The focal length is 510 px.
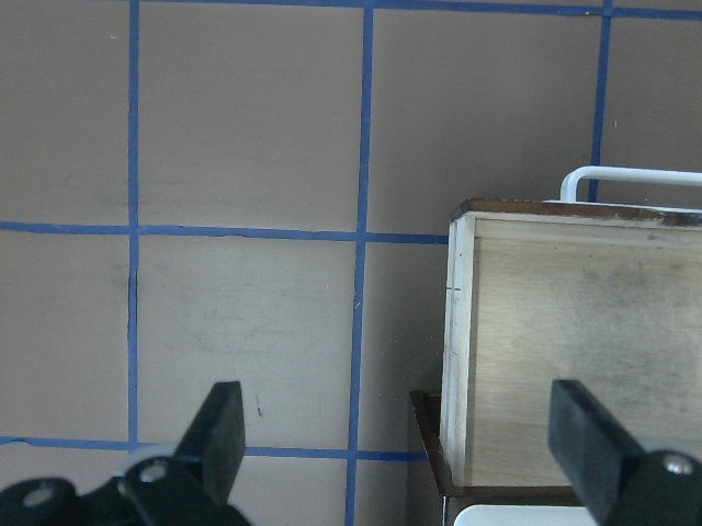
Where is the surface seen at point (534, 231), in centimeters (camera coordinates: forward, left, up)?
(39.4, -14.0, 2.6)

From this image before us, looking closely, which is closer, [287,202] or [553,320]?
[553,320]

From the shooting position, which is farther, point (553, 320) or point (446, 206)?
point (446, 206)

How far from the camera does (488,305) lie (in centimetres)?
40.5

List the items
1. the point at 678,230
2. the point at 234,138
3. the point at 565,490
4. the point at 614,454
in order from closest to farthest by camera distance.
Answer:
the point at 614,454, the point at 565,490, the point at 678,230, the point at 234,138

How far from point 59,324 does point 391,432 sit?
1.216ft

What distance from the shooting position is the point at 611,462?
117 millimetres

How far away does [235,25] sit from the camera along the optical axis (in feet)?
1.74

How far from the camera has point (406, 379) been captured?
0.54m

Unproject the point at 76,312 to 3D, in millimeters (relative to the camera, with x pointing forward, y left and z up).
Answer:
(540, 295, -51)

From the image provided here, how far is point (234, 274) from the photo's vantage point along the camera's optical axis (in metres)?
0.54

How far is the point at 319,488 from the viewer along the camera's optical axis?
1.786 feet

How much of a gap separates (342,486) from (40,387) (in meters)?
0.34

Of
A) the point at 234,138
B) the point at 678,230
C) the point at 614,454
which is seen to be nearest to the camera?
the point at 614,454

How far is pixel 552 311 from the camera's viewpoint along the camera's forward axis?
41.3cm

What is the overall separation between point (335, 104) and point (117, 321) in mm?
324

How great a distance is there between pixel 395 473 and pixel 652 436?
25.2cm

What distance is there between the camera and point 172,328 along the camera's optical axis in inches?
21.25

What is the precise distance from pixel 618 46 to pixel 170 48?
46.8cm

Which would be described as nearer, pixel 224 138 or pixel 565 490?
pixel 565 490

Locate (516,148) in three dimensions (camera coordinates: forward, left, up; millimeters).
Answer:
(534, -170, 122)

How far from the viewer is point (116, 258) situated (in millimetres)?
538

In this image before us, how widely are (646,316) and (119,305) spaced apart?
0.50m
